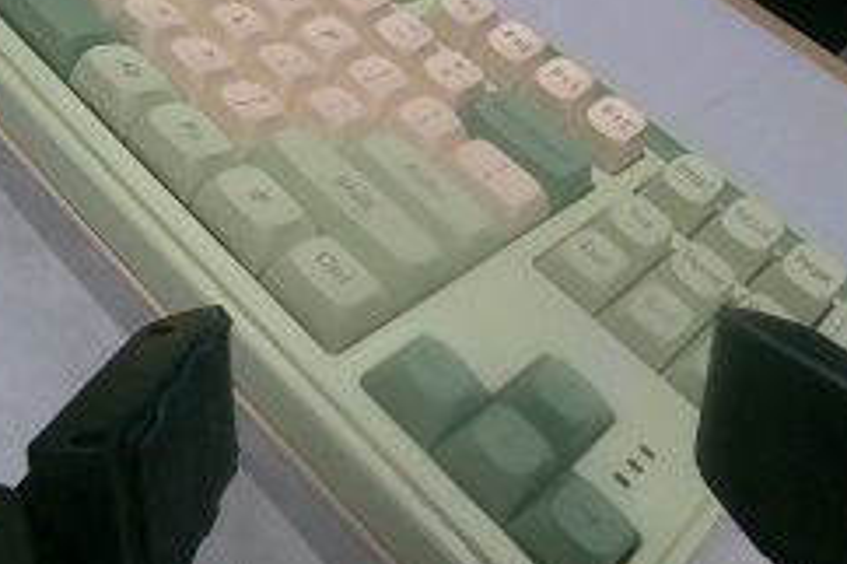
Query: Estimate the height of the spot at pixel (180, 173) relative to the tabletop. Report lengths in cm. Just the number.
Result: 2.5
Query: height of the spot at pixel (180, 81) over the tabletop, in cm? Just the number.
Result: 2.7
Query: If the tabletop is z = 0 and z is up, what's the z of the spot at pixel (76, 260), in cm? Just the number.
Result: 0.0
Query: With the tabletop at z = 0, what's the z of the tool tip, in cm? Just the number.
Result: 5.4
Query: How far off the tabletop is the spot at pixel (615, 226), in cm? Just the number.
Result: 3.4
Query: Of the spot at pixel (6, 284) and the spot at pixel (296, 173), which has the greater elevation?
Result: spot at pixel (296, 173)
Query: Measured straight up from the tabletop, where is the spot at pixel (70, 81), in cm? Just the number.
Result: 2.1
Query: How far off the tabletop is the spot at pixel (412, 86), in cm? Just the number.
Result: 3.1
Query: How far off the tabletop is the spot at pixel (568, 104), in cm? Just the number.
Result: 3.7
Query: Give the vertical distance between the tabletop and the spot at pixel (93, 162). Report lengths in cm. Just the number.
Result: 1.9
